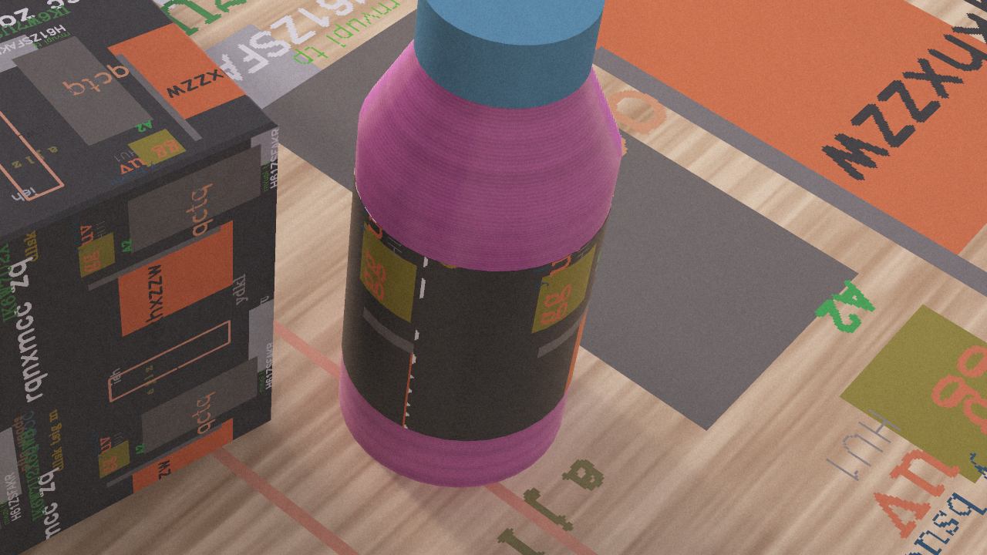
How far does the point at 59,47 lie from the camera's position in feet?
0.931

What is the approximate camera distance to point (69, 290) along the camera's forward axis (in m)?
0.270

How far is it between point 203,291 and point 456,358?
0.152 ft

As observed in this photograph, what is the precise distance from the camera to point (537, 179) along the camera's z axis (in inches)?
10.85

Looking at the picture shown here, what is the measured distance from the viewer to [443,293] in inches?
11.40

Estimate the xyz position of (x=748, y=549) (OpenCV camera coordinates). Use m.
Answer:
(0.050, 0.053, 0.327)

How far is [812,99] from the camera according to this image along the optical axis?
0.424m

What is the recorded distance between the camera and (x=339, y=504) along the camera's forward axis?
0.324 meters

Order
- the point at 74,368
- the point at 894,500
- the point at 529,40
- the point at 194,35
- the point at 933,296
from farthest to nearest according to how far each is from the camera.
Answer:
the point at 194,35
the point at 933,296
the point at 894,500
the point at 74,368
the point at 529,40

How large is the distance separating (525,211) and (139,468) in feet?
0.307

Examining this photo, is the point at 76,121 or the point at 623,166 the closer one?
the point at 76,121

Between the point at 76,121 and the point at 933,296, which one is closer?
the point at 76,121

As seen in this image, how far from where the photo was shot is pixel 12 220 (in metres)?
0.255

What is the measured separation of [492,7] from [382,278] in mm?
56

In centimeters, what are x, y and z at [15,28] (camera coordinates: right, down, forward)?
(-8.1, -4.2, 28.6)

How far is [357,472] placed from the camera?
329 millimetres

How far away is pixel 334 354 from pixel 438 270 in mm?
70
